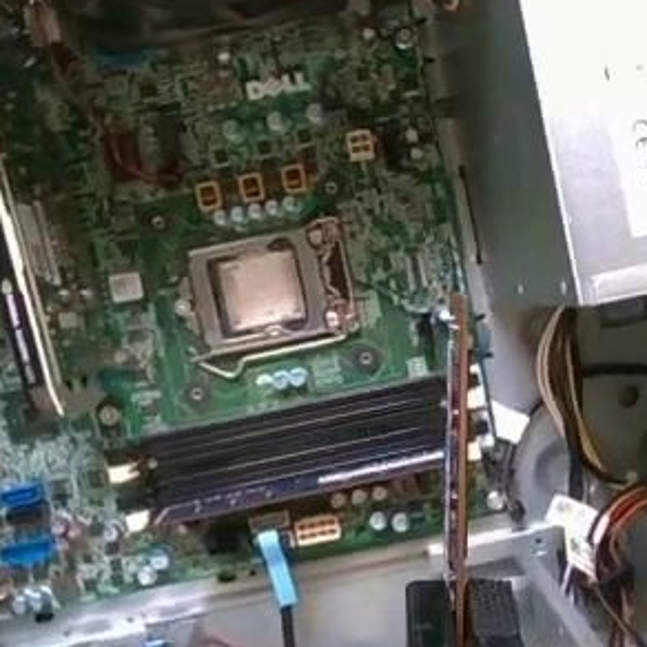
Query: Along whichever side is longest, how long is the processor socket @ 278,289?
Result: 0.071 meters
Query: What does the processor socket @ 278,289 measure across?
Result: 0.048 meters
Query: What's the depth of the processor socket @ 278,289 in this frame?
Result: 0.375 meters
